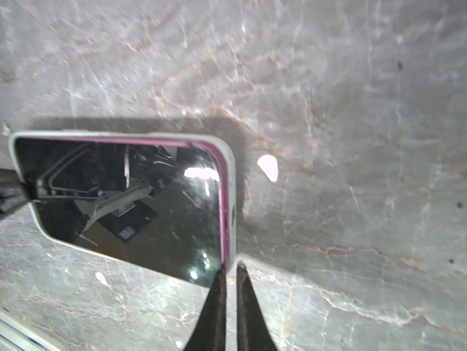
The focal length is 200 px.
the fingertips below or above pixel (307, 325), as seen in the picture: above
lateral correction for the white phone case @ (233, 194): right by 0.3 cm
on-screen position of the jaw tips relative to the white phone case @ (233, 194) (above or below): below
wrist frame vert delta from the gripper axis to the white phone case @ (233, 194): up by 3.1 cm
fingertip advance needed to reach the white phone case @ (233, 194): 2.3 cm
